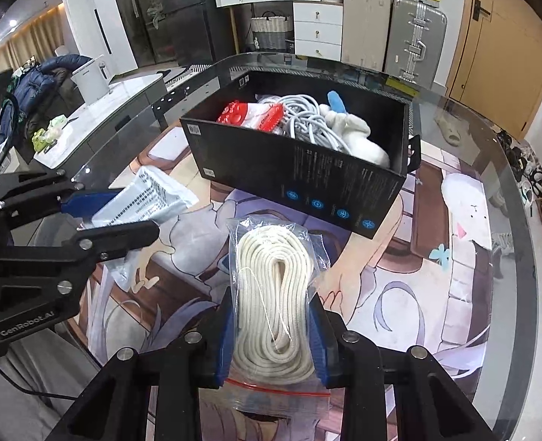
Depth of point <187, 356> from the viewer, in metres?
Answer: 0.064 m
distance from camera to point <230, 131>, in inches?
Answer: 6.3 in
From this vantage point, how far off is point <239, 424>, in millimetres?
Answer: 107 mm
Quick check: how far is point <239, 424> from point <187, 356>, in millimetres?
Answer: 98 mm
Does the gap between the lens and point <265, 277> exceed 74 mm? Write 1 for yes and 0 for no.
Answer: 1
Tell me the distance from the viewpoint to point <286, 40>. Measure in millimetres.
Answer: 1383 mm
